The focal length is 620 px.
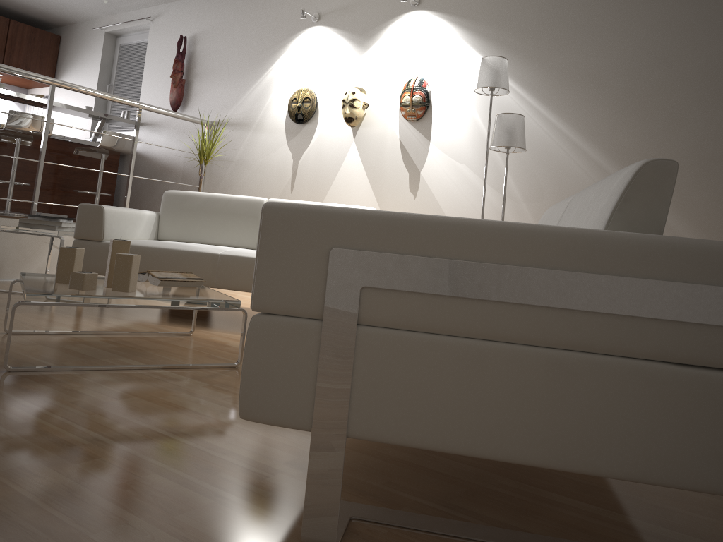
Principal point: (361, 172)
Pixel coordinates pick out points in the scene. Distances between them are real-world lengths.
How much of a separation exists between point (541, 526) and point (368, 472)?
39 centimetres

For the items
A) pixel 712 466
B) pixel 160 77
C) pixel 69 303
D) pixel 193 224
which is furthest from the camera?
pixel 160 77

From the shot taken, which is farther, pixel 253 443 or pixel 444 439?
pixel 253 443

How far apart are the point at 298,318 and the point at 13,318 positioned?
1.35m

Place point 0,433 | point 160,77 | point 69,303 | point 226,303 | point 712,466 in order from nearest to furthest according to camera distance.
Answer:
point 712,466 → point 0,433 → point 69,303 → point 226,303 → point 160,77

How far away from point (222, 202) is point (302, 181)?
1.11m

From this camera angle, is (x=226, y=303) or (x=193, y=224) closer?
(x=226, y=303)

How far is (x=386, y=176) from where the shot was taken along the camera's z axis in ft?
15.2

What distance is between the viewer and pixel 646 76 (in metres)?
3.69

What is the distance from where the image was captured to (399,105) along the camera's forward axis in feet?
15.3

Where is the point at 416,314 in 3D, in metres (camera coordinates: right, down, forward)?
(0.10, 0.24, 1.06)

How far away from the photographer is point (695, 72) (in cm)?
353

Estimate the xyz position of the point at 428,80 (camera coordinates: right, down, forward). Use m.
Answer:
(0.49, -0.68, 4.55)

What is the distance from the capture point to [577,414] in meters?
1.00

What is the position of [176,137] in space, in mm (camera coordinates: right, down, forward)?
(-1826, -338, 6115)

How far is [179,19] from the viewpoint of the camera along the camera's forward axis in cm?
636

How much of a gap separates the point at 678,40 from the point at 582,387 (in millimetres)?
3212

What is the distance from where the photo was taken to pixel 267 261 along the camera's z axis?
1118mm

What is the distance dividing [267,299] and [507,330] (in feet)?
1.38

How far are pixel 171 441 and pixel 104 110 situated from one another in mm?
6340

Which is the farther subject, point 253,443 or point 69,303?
point 69,303

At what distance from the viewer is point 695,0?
359cm

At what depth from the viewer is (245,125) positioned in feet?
18.3
